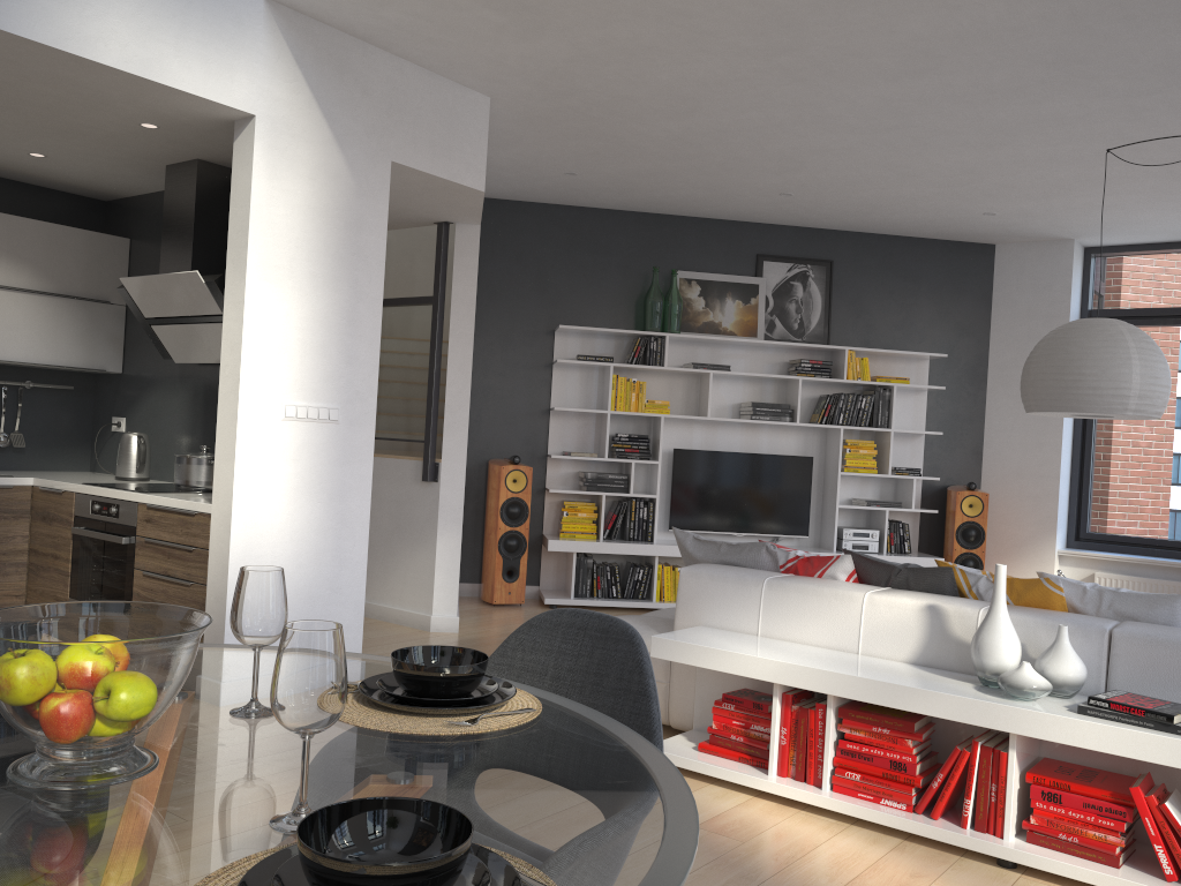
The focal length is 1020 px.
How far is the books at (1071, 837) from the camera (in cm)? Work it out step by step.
Edge pixels: (1023, 827), (1132, 843)
Physical span ≈ 33.6 cm
Apparent span = √((1132 - 1023)² + (843 - 827)²) = 110 px
Distance = focal length × physical span / apparent span = 1020 × 33.6 / 110 = 311.6 cm
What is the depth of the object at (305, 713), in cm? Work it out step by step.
Edge pixels: (294, 620), (294, 832)
Physical span ≈ 23.5 cm
Apparent span = 832 - 620 = 212 px
Distance = focal length × physical span / apparent span = 1020 × 23.5 / 212 = 113.1 cm
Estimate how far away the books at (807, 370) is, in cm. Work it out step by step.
Edge pixels: (788, 370), (832, 371)
Physical span ≈ 33.5 cm
Apparent span = √((832 - 788)² + (371 - 370)²) = 44 px
Distance = focal length × physical span / apparent span = 1020 × 33.5 / 44 = 776.6 cm
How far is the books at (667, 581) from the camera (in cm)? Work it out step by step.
Edge pixels: (667, 564), (666, 602)
Physical span ≈ 28.3 cm
Apparent span = √((667 - 666)² + (602 - 564)²) = 38 px
Distance = focal length × physical span / apparent span = 1020 × 28.3 / 38 = 759.6 cm
